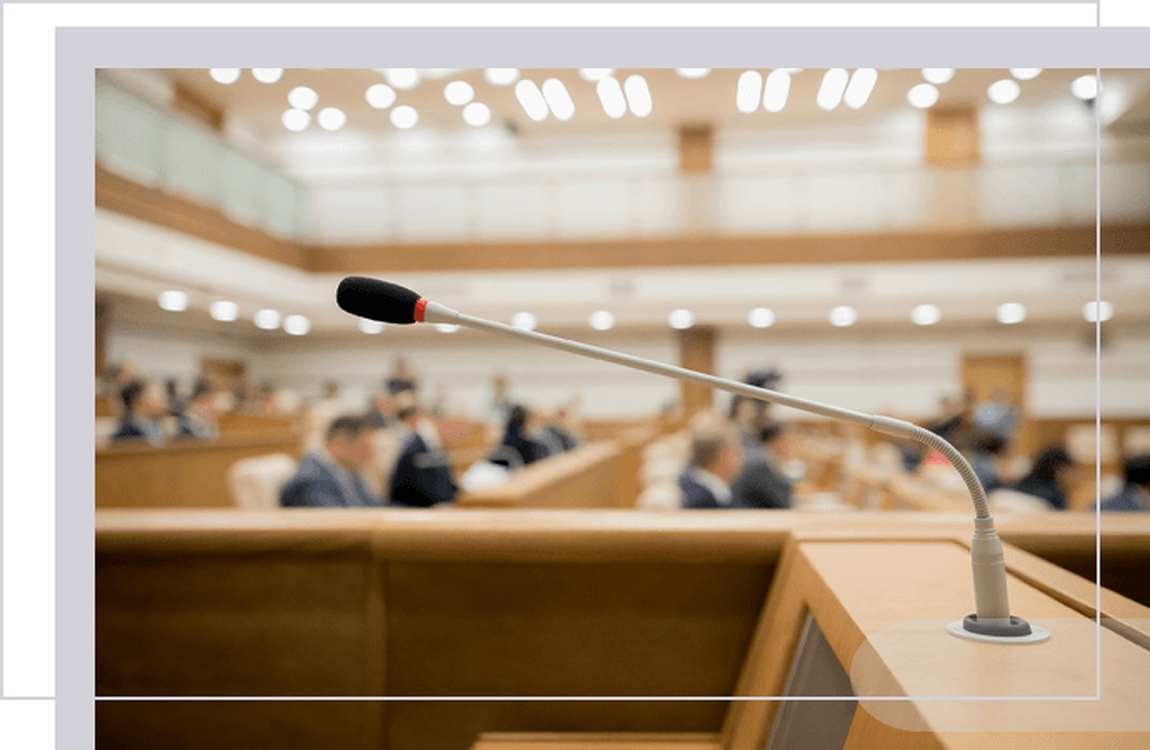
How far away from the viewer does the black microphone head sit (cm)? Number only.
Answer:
51.6
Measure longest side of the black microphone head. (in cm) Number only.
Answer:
4.3
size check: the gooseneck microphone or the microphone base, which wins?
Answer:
gooseneck microphone
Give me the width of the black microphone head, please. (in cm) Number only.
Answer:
2.1
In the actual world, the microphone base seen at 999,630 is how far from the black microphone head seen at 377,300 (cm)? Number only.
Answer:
37.3
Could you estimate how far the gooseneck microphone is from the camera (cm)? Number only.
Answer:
50.7
